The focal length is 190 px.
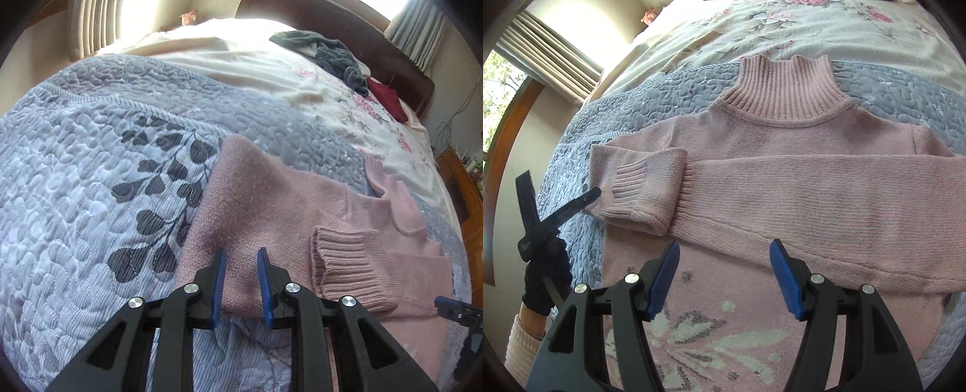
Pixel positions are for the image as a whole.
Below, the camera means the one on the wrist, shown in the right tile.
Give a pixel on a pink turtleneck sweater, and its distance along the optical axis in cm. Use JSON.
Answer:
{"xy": [785, 187], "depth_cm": 17.5}

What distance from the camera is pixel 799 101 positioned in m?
0.201

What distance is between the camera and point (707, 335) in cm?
15.0

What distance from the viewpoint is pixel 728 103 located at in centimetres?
21.7

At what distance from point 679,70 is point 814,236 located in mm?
395

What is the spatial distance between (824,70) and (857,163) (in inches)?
5.69

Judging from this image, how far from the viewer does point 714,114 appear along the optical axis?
23.2cm

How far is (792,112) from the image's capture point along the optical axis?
0.203 m

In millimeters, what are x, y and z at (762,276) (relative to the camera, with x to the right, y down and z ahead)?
(35, 72, 156)

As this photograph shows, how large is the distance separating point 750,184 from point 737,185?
0.014 meters

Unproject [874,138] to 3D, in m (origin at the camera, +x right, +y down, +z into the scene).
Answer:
(0.167, -0.067, 0.148)

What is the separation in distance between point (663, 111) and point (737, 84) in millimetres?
145

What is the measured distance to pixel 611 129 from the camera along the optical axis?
331mm

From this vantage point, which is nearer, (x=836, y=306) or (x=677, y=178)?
(x=836, y=306)

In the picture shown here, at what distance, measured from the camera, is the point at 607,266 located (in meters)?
0.220

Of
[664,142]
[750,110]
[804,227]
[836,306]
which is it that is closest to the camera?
[836,306]

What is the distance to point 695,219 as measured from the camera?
0.665 feet

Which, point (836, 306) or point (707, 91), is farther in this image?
point (707, 91)
